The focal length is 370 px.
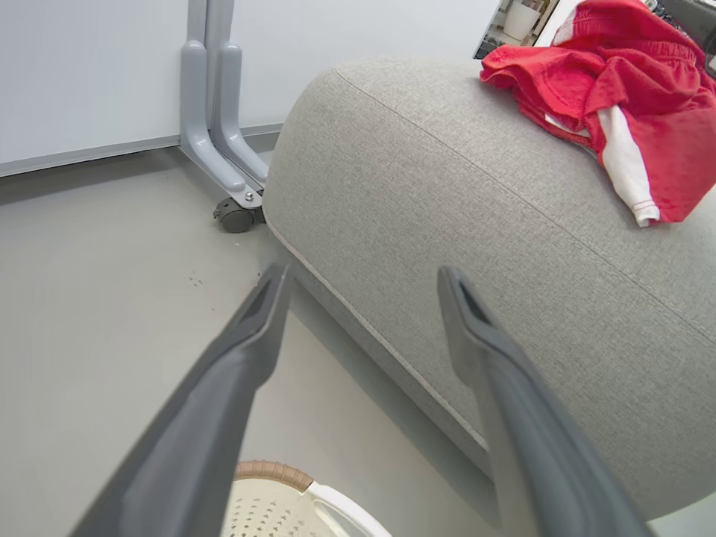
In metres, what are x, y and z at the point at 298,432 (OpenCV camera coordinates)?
(-0.071, 0.197, 0.443)

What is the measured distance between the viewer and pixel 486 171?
12.53 inches

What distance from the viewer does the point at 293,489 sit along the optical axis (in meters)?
0.270

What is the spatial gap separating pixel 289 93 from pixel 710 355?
77.0 centimetres

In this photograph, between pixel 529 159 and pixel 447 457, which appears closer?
pixel 529 159

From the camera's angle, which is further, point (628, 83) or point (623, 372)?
point (628, 83)

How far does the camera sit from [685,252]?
289mm

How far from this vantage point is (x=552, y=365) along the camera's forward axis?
0.301 metres

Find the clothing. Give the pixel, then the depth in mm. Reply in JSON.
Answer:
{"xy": [621, 82], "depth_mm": 323}

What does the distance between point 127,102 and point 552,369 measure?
25.51 inches

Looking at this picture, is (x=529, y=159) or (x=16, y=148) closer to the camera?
(x=529, y=159)

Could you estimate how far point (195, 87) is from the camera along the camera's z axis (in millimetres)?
583

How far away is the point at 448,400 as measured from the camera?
15.39 inches

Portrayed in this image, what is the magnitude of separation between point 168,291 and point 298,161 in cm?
26.6

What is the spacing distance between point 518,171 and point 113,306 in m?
0.498

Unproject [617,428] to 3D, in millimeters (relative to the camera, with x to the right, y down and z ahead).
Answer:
(205, 126, 288)

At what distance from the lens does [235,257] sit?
0.588 metres

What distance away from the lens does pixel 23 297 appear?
0.432m
